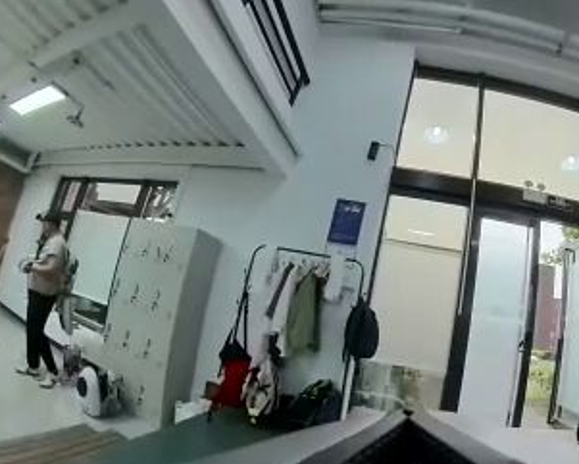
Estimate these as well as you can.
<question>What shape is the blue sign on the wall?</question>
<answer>The blue sign is rectangular.</answer>
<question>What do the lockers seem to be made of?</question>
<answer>The lockers seem to be made of metal.</answer>
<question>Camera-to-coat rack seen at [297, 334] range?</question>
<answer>7.0 ft</answer>
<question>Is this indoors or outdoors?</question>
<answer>It is indoors, in a room with white walls and a high ceiling.</answer>
